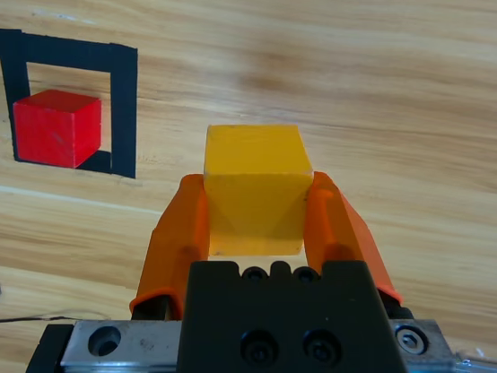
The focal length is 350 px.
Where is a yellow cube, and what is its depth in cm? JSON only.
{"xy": [259, 175], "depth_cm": 12.7}
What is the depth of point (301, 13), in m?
0.22
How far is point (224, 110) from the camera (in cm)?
25.5
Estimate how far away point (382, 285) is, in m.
0.09
